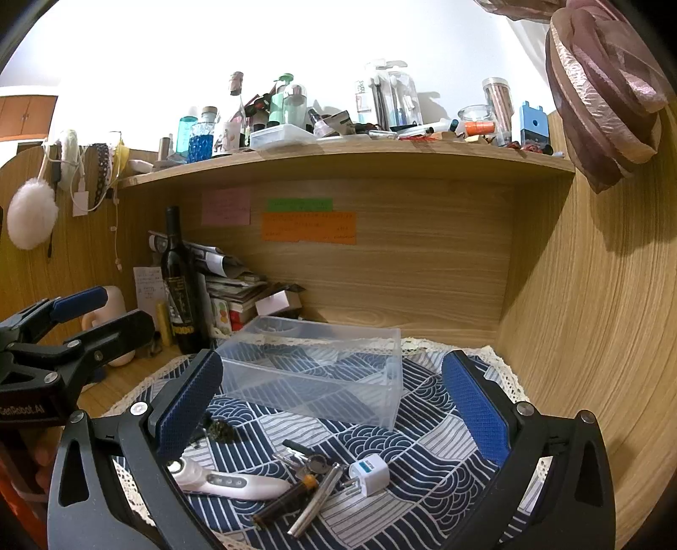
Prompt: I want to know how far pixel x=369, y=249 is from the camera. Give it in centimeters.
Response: Approx. 50.1 cm

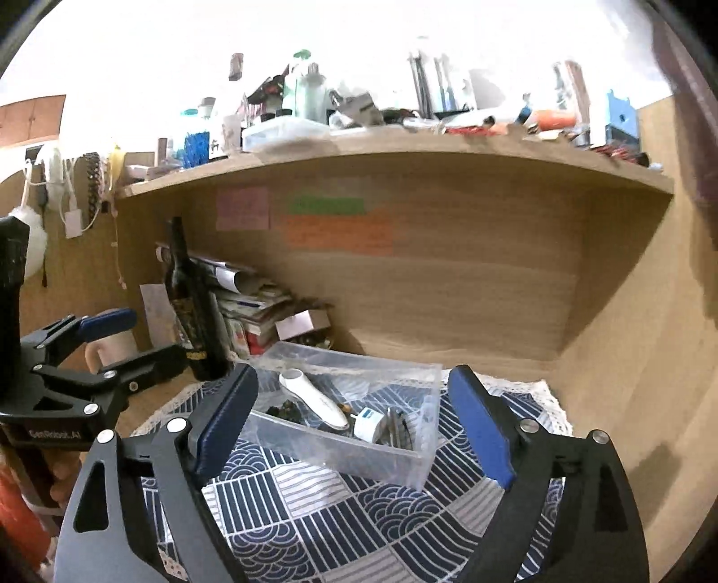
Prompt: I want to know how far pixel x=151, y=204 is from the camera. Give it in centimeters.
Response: Approx. 42.7 cm

